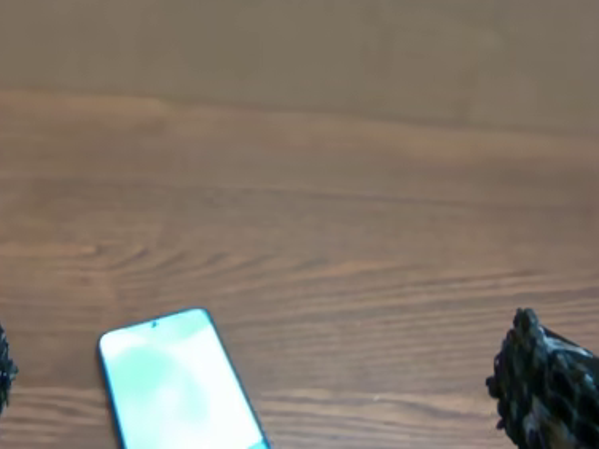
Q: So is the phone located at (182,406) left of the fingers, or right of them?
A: Left.
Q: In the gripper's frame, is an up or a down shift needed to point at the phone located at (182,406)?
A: Down.
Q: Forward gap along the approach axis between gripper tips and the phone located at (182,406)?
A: 135 mm.
